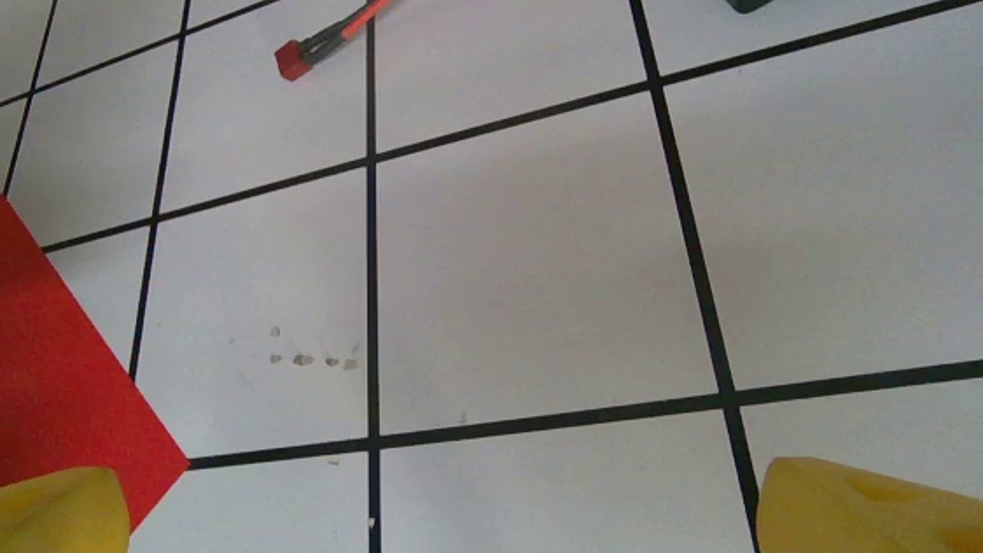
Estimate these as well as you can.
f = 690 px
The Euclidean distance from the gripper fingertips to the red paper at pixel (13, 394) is 25.0 cm.
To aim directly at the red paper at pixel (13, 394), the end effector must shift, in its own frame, down.
